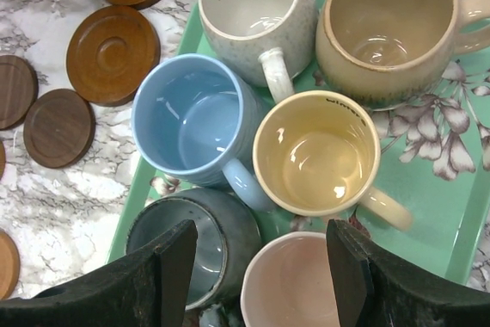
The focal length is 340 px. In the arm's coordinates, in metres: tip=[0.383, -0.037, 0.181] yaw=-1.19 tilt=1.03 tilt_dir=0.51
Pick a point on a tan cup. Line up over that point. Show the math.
Tan cup: at (390, 36)
Spot straight below the gripper: (303, 227)
Offset right in the picture ≈ 0.082 m
Offset up in the picture ≈ 0.162 m
Picture right, in the arm's axes = (cos(yaw), sin(yaw)) = (cos(-1.19), sin(-1.19)) = (0.372, -0.928)
Picture up, in the arm's axes = (-sin(yaw), cos(yaw)) = (0.928, 0.372)
Move = offset right · picture right + offset up · picture up = 0.082 · (0.372, -0.928) + 0.162 · (0.928, 0.372) = (0.181, -0.016) m
New position = tip + move = (0.383, -0.037) + (0.181, -0.016) = (0.564, -0.053) m
Distance to move = √(0.181² + (-0.016)²) = 0.182 m
Already lined up (within 0.02 m)? 0.182 ≥ 0.02, so no
